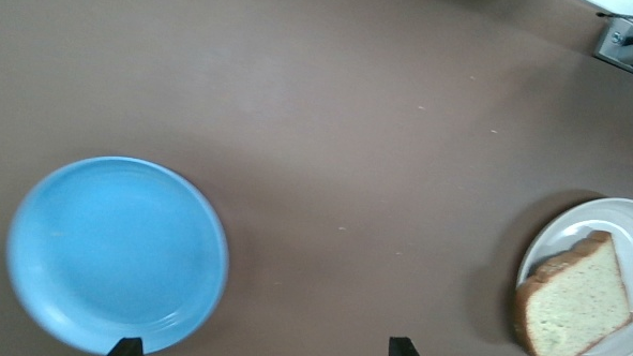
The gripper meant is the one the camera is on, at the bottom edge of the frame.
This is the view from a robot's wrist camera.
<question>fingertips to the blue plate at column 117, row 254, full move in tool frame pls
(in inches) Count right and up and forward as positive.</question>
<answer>(-6.6, -1.0, 9.8)</answer>
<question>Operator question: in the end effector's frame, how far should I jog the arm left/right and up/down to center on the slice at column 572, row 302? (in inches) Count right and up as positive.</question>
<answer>(12.3, -3.4)</answer>
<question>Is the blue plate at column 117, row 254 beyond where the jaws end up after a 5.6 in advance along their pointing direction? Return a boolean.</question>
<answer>true</answer>
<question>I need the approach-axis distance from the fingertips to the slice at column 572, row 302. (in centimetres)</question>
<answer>27.8</answer>
